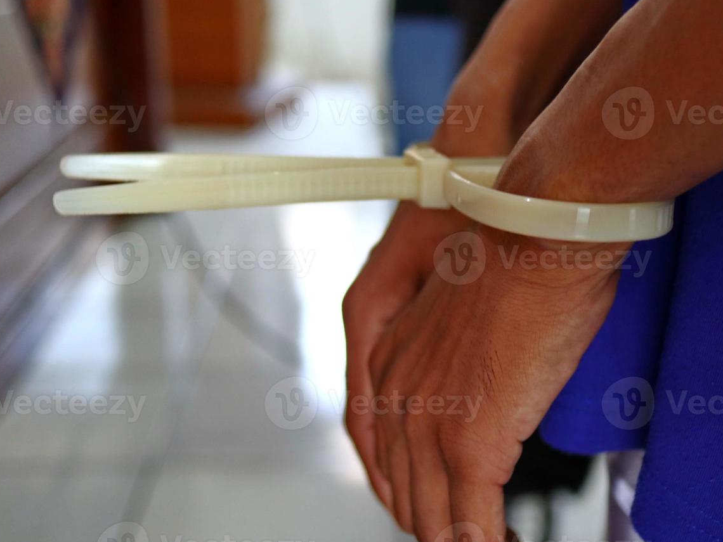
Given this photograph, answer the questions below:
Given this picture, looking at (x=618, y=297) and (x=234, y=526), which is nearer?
(x=618, y=297)

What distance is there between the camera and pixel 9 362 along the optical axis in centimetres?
130

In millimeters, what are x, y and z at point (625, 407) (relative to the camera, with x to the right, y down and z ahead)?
(137, 71, 390)

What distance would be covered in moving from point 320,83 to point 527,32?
4.57 meters

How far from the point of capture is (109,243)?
1.99m

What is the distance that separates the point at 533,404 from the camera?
1.15 feet

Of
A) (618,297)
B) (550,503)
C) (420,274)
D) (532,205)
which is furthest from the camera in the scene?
(550,503)

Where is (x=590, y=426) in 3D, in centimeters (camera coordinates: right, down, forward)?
(12, 8, 39)

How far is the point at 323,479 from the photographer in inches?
44.4

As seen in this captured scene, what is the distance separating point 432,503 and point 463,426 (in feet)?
0.20

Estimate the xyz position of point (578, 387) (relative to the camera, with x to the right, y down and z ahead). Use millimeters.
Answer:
(110, 59, 383)

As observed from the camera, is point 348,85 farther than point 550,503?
Yes

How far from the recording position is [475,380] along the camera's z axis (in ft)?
1.17

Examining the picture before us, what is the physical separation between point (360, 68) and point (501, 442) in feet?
15.7

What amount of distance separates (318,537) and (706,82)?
87 cm

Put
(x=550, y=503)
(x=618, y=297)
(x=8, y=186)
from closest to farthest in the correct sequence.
(x=618, y=297) → (x=550, y=503) → (x=8, y=186)

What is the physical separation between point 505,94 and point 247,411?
932 millimetres

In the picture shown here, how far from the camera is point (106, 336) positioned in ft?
4.99

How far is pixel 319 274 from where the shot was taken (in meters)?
1.99

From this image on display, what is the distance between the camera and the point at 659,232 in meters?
0.30

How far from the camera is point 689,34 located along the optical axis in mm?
259

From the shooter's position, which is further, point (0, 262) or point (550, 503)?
point (0, 262)

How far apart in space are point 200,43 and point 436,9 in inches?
106
